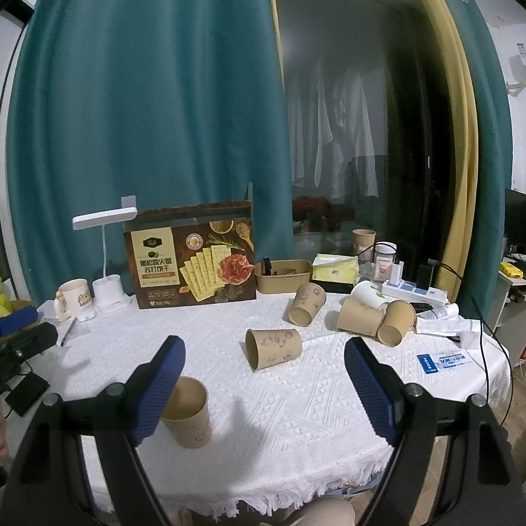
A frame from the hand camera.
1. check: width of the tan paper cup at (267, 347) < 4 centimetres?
No
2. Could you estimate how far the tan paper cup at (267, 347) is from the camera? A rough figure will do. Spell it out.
Thirty-eight centimetres
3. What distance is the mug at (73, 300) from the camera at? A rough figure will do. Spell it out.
Fifty-four centimetres
